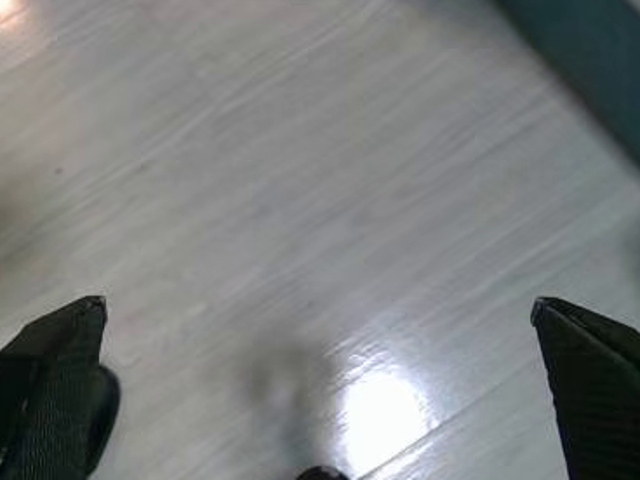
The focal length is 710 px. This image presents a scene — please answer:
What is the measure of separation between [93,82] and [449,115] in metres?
0.362

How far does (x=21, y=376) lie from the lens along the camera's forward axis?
8.0 centimetres

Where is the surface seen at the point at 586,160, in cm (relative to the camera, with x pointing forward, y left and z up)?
(67.3, -24.3, 7.3)

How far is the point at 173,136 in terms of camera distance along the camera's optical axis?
69.2 centimetres

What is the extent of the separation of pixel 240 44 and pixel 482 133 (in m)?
0.256

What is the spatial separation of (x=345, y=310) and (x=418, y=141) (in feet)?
0.576

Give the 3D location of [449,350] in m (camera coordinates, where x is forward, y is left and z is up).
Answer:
(0.641, -0.113, -0.098)

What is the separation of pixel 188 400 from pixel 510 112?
404 mm

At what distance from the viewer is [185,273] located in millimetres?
659

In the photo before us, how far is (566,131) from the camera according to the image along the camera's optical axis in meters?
0.680

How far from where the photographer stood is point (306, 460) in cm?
62.1

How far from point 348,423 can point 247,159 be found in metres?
0.265

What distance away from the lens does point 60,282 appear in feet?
2.165

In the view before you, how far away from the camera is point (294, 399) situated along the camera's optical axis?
0.633 m

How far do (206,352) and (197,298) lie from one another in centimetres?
5.1

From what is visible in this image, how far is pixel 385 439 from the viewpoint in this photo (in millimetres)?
626

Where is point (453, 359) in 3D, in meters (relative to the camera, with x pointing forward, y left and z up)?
(0.639, -0.116, -0.106)

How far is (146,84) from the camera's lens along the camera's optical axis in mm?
711
